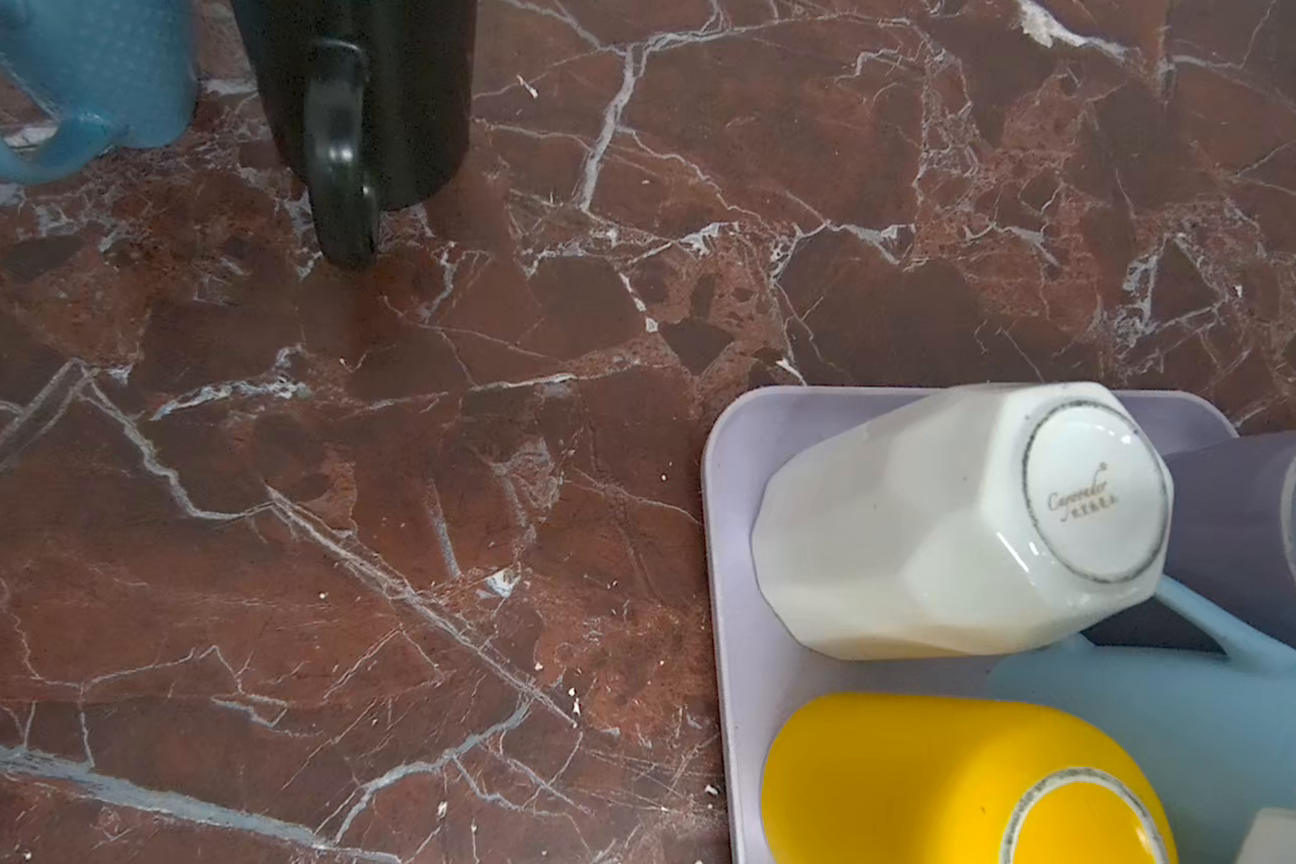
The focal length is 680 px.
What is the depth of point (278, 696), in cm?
24.1
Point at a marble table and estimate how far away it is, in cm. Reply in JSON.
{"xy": [226, 559], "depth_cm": 24.5}
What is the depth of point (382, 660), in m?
0.25
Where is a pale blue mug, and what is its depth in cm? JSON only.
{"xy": [1171, 727], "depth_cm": 21.7}
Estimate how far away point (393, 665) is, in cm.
24.9
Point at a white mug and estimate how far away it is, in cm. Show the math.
Location: (920, 537)
Opposite edges: (954, 388), (970, 654)
Apparent size = √((970 − 954)² + (654 − 388)²) = 266 px
Physical size ≈ 7.4 cm
Distance = focal length × physical size / apparent size = 680 × 7.4 / 266 = 18.9 cm
